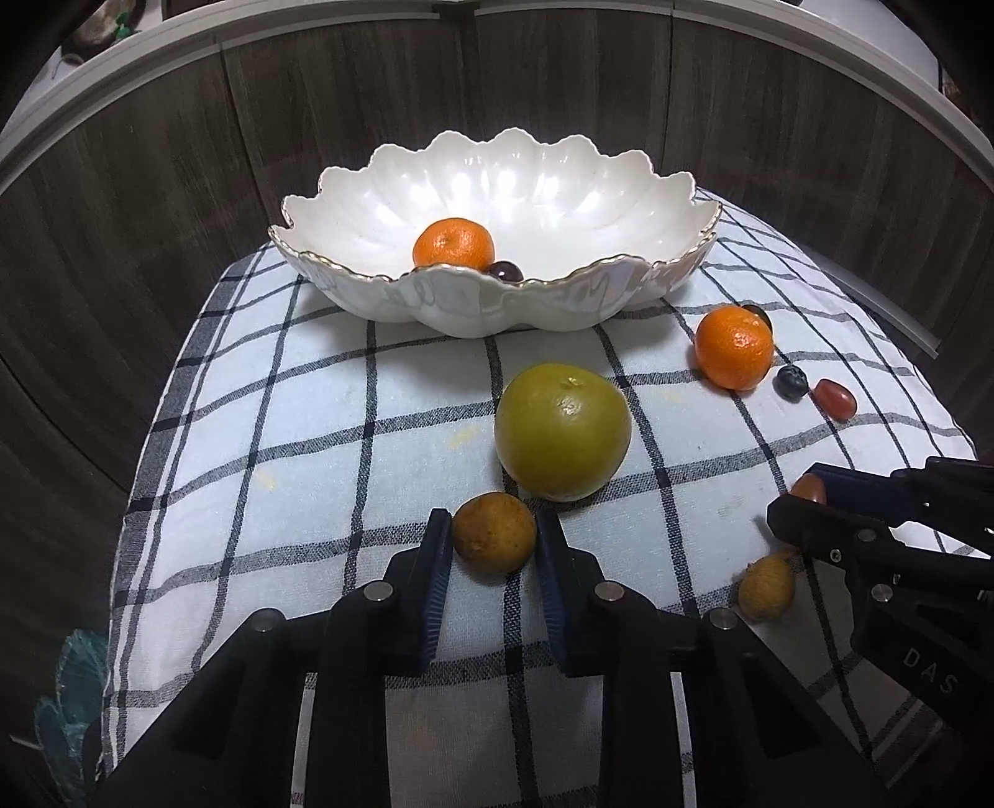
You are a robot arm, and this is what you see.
Is it the yellowish fruit at (564, 422) or the bowl that's farther from the camera? Answer in JSON.
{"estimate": "bowl"}
width of the yellowish fruit at (564, 422)? I need it in inches. Roughly is fine. Answer in JSON.
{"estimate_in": 2}
the depth at the small yellow fruit at (764, 590)? I need it in inches. Roughly is fine. Answer in JSON.
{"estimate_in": 4}
Calculate the distance from the bowl at (602, 234) to the small yellow fruit at (764, 590). I need it in inches. Roughly is fine. Answer in JSON.
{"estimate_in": 10}
